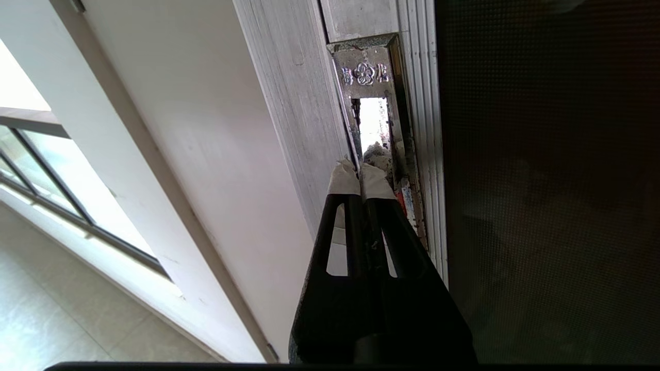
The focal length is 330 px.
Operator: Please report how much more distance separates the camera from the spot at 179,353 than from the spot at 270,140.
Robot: 1.26 m
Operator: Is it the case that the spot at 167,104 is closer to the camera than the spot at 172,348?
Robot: Yes
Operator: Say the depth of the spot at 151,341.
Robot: 1.83 m
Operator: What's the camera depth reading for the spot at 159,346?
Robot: 1.79 m
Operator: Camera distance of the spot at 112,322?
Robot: 2.01 m
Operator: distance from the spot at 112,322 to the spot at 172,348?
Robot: 0.55 m
